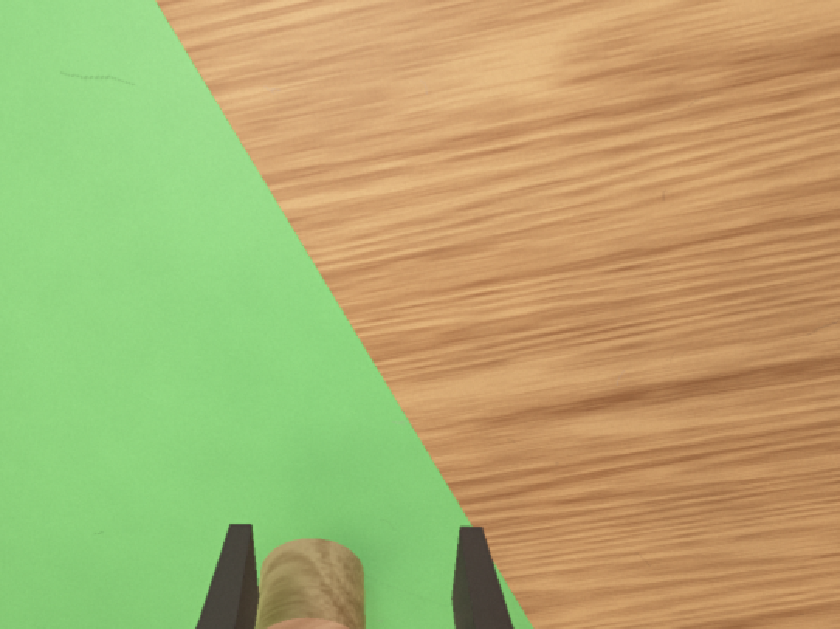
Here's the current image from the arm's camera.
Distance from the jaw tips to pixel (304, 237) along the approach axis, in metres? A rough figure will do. 0.03 metres
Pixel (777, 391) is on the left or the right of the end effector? right
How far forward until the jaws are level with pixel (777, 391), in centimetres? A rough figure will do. 3 centimetres
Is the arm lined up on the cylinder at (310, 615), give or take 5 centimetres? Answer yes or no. yes
